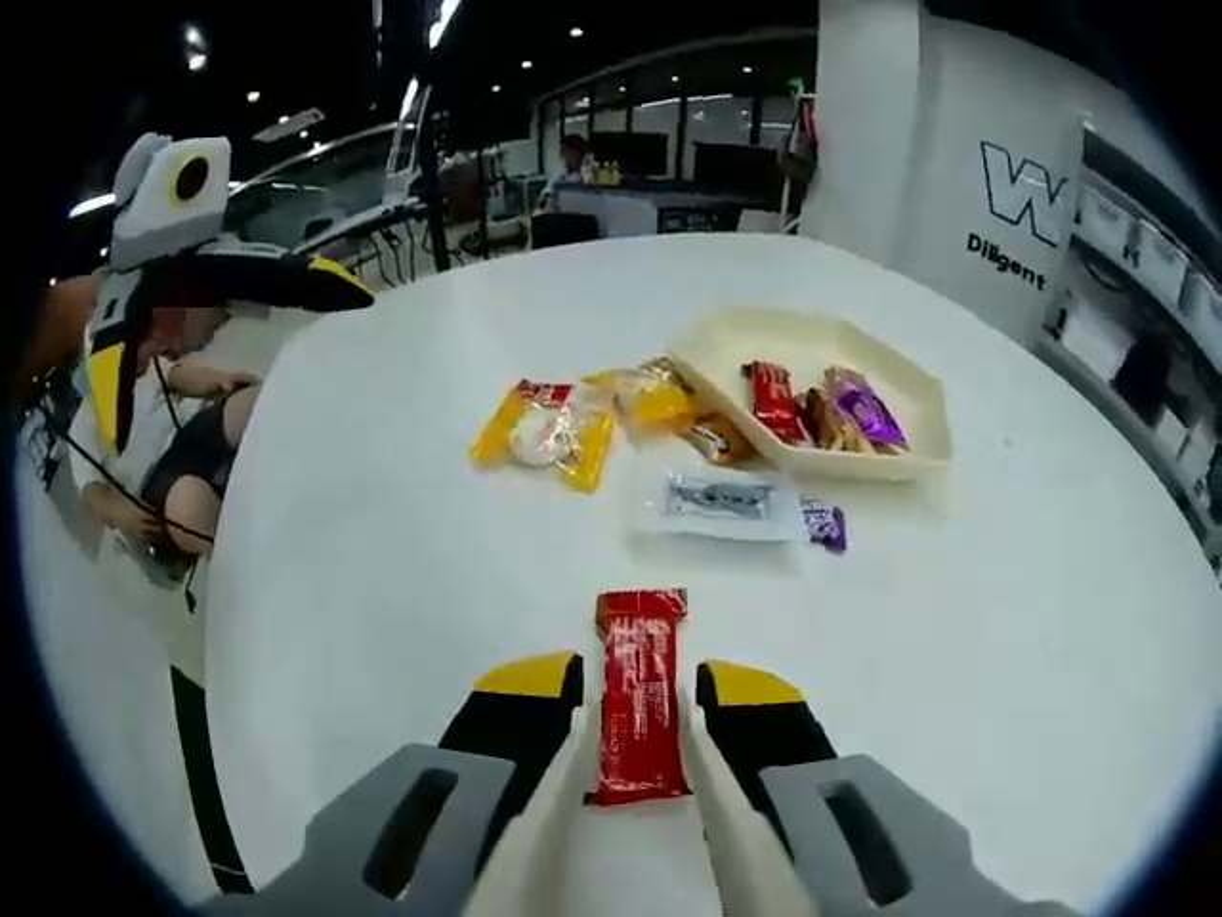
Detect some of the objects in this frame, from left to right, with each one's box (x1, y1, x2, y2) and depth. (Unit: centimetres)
yellow snack packet: [470, 380, 615, 493], 22.1 cm
yellow snack packet: [586, 357, 695, 437], 23.8 cm
red snack packet: [588, 590, 689, 806], 10.9 cm
clear white plastic packet: [634, 468, 806, 543], 18.9 cm
cream octagonal tray: [668, 308, 953, 481], 29.5 cm
brown snack packet: [682, 413, 756, 466], 22.8 cm
red snack packet: [743, 361, 808, 445], 23.9 cm
purple candy wrapper: [800, 499, 848, 552], 18.8 cm
brown snack packet: [800, 388, 874, 455], 21.9 cm
purple candy wrapper: [827, 367, 907, 449], 25.6 cm

